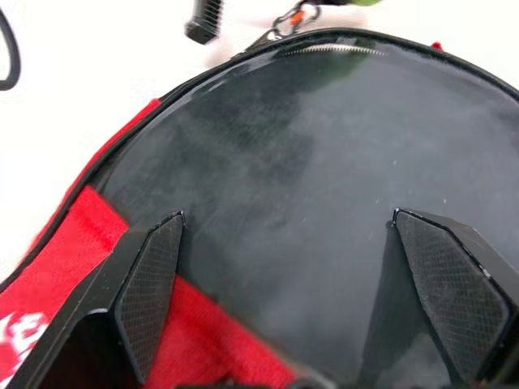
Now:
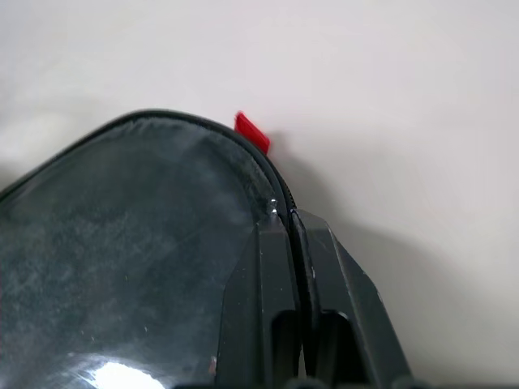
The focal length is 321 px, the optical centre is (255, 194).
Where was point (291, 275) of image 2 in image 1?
on the gripper
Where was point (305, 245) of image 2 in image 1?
on the gripper
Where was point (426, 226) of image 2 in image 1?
out of view
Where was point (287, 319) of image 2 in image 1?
on the gripper
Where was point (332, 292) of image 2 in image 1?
on the gripper
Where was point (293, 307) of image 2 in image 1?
on the gripper
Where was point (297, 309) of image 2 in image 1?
on the gripper
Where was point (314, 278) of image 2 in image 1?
on the gripper
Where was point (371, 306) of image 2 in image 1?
on the gripper
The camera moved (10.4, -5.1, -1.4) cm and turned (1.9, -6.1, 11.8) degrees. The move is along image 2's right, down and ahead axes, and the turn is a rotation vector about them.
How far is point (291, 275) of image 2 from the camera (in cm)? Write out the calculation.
In image 1: it moves with the camera, so can't triangulate
Depth: about 6.7 cm
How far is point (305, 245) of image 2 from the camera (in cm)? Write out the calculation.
In image 1: it moves with the camera, so can't triangulate
Depth: about 7.5 cm
